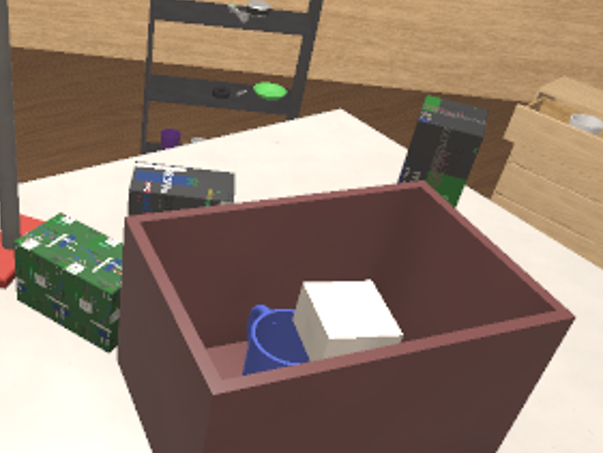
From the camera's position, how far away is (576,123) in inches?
88.21

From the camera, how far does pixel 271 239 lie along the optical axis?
65.3 cm

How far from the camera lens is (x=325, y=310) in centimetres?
57.4

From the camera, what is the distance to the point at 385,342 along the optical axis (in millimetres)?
570

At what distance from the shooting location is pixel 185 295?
64.4cm

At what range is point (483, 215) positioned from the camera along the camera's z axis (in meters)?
1.027

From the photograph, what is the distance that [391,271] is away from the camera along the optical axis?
76.1cm

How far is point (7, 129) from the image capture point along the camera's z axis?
665mm
